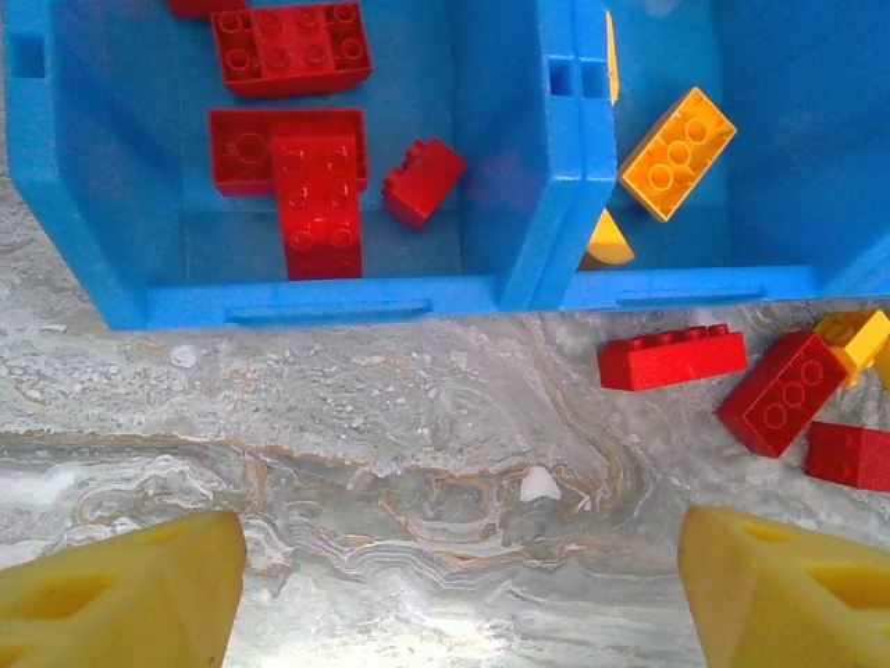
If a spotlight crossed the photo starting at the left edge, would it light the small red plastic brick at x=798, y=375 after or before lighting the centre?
After
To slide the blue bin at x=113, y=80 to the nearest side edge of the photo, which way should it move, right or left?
Left
